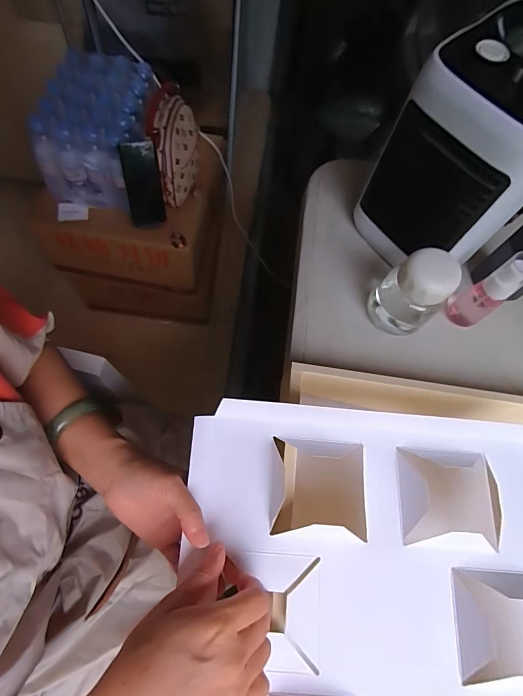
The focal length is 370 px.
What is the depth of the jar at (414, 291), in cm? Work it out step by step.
Endpoints: (376, 327), (451, 255)
True size ≈ 13.1 cm
Size in the image = √((451 − 376)² + (327 − 255)²) = 104 px
Distance = focal length × true size / size in the image = 370 × 13.1 / 104 = 46.6 cm
